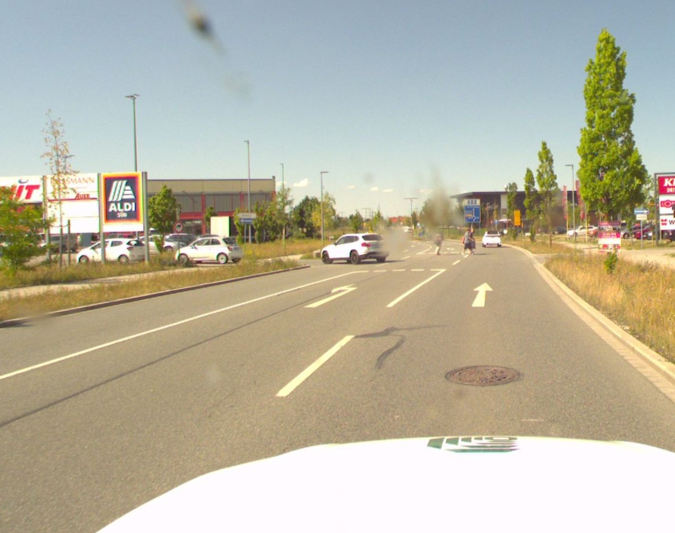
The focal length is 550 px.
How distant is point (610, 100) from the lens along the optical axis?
44.1 feet

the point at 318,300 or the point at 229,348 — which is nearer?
the point at 229,348

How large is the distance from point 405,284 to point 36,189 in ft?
72.2

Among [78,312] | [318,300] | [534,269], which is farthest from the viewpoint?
[534,269]

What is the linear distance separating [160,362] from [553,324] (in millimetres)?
5458

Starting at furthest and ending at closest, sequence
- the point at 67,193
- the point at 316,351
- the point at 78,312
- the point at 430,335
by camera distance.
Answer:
the point at 67,193, the point at 78,312, the point at 430,335, the point at 316,351

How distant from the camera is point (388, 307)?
1119 cm

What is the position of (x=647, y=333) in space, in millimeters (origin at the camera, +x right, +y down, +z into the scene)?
(4060, 907, 6624)

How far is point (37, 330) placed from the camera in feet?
38.0

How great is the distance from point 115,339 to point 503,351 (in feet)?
19.6

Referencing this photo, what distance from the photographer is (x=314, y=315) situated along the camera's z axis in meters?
10.7

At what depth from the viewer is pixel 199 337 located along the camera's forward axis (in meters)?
9.14

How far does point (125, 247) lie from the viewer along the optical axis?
3450 cm

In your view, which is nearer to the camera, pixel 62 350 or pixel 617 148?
pixel 62 350

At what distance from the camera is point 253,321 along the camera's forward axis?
10.2m

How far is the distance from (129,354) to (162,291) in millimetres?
9762

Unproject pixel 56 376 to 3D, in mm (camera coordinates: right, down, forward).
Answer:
(-2972, 1181, 7120)

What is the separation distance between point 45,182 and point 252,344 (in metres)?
25.8

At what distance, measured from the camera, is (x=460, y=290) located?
44.3 ft

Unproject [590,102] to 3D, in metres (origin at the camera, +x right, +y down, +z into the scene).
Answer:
(7.01, -4.48, 13.97)

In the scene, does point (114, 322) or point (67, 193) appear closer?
point (114, 322)

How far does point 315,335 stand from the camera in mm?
8584

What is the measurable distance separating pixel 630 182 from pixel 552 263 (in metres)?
6.03
